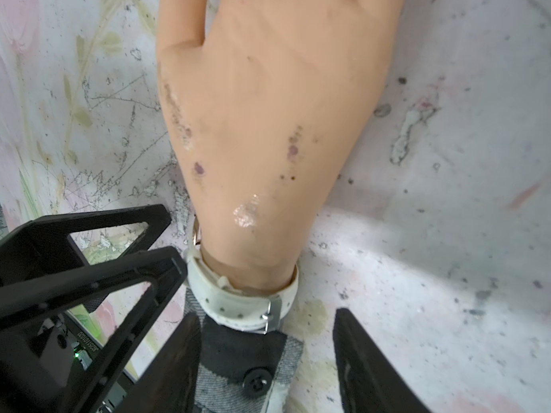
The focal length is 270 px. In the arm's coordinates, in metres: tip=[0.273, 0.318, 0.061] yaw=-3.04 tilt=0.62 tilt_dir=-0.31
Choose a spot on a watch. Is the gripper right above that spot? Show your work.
Watch: at (241, 303)
Spot straight below the gripper: (295, 290)
Gap right in the picture ≈ -0.015 m
Gap up in the picture ≈ -0.001 m
Picture right, in the arm's axes = (cos(yaw), sin(yaw)) = (cos(-3.04), sin(-3.04)) = (-0.995, -0.101)
Picture up, in the arm's axes = (-sin(yaw), cos(yaw)) = (0.101, -0.995)
Move = gap right × picture right + gap up × picture up = -0.015 × (-0.995, -0.101) + (-0.001) × (0.101, -0.995) = (0.015, 0.003) m
Goal = tip + move = (0.273, 0.318) + (0.015, 0.003) = (0.288, 0.321) m
Length of the move = √(0.015² + 0.003²) = 0.015 m
Lined up (within 0.02 m)? 0.015 < 0.02, so yes
